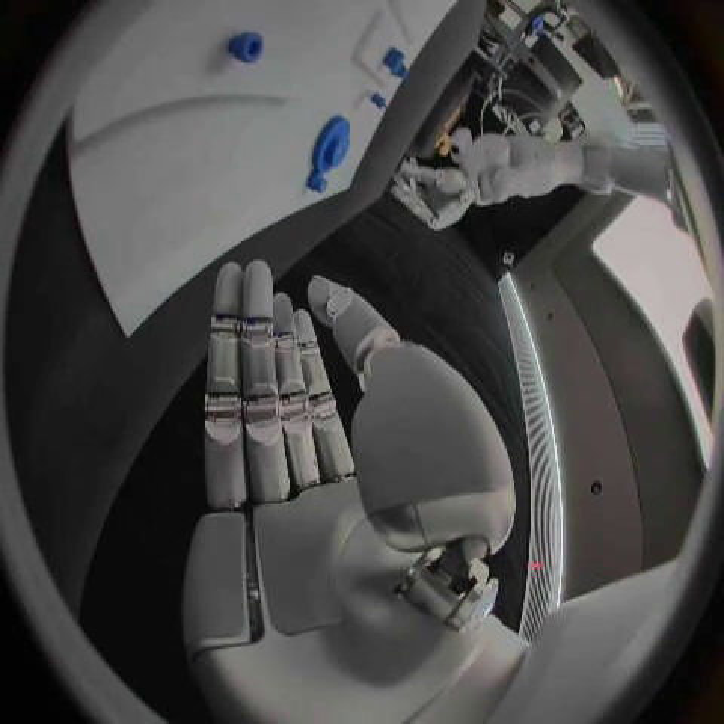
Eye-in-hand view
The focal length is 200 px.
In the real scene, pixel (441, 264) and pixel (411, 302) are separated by 2.4 ft, point to point.
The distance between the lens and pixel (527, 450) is 4.5 ft.
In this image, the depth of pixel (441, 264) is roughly 5.2 ft.
